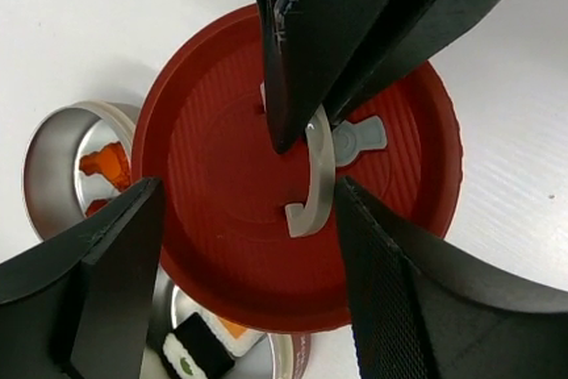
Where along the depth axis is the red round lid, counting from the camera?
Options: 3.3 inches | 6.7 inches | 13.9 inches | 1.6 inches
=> 6.7 inches
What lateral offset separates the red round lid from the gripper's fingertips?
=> 0.2 inches left.
